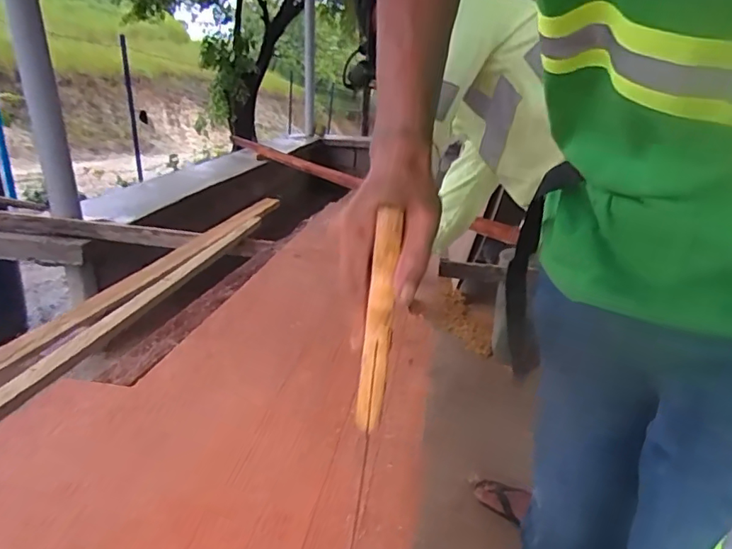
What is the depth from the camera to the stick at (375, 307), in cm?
36.6
